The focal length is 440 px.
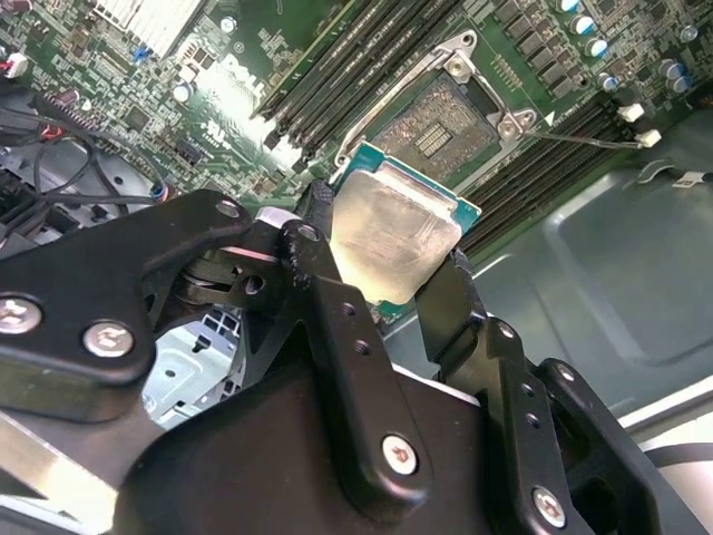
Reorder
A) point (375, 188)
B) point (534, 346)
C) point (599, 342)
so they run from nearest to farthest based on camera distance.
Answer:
point (375, 188) < point (599, 342) < point (534, 346)

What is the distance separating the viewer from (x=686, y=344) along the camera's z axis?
17.7 cm

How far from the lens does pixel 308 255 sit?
103mm

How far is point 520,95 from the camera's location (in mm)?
242

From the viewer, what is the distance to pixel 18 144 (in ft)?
0.81

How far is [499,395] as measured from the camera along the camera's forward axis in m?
0.09

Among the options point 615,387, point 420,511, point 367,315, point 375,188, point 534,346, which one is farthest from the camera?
point 534,346

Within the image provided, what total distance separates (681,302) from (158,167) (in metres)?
0.29

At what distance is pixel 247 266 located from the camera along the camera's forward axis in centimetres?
10.3

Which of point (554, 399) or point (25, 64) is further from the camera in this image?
point (25, 64)

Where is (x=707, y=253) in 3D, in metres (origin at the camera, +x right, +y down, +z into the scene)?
(0.159, -0.005, 0.196)

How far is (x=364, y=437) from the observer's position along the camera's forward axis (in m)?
0.06

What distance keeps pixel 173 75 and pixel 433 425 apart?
238mm

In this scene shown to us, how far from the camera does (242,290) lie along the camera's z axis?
10.5cm

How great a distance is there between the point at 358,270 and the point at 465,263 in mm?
36

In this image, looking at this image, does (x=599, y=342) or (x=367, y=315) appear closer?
(x=367, y=315)

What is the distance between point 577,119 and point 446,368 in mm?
194

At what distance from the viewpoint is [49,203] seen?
239 mm

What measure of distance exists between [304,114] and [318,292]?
18.6cm

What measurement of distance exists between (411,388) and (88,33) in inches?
10.02

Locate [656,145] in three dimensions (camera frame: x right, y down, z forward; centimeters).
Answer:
(17.5, -7.0, 25.3)

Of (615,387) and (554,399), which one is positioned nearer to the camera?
(554,399)

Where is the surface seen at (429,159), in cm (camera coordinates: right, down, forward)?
(4.5, -6.3, 26.2)
